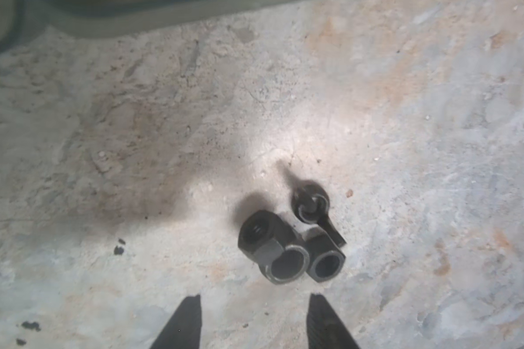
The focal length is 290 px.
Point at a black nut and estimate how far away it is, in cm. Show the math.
Location: (326, 257)
Opposite edges: (307, 240), (335, 275)
Size in the image = √((335 − 307)² + (275 − 240)²) = 45 px
Real size ≈ 2.1 cm
Distance from the camera = focal length × real size / size in the image = 290 × 2.1 / 45 = 13.5 cm
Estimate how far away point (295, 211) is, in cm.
12.6
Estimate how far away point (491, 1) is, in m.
0.118
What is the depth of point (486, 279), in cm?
19.4
